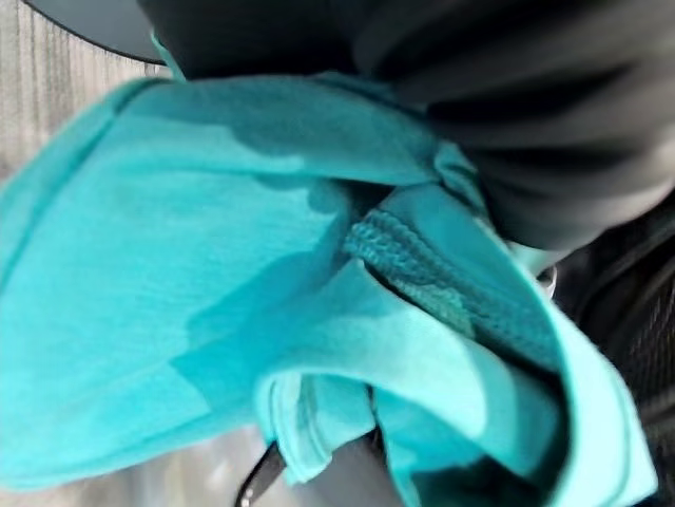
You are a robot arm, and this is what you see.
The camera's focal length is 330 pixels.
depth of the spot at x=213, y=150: 4 in
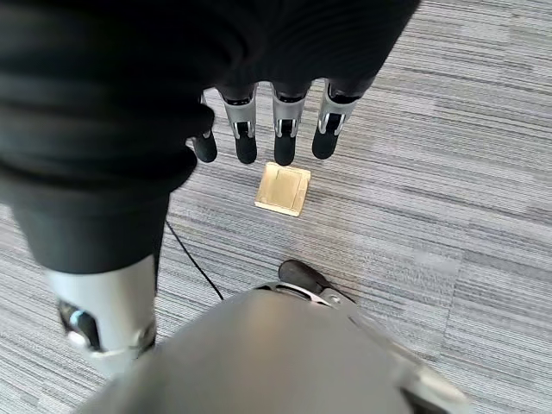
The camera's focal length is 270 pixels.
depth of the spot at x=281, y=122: 6 in
